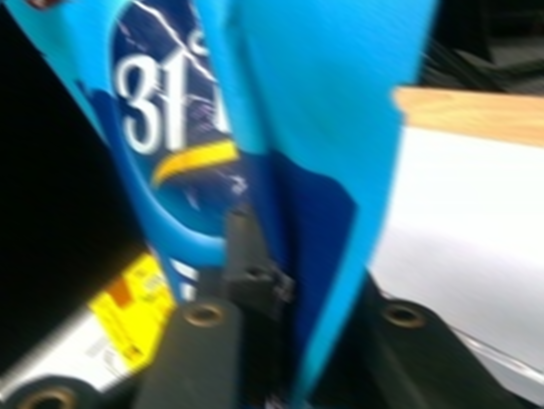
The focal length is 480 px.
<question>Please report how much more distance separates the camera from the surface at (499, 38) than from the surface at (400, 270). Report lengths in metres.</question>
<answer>approx. 1.177 meters</answer>
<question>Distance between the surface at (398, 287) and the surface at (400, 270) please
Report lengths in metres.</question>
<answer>approx. 0.014 meters</answer>
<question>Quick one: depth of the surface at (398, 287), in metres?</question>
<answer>approx. 0.307 meters</answer>
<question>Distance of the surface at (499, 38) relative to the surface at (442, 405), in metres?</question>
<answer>approx. 1.663 meters</answer>
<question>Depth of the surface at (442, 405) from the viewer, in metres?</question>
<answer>approx. 0.056 meters</answer>
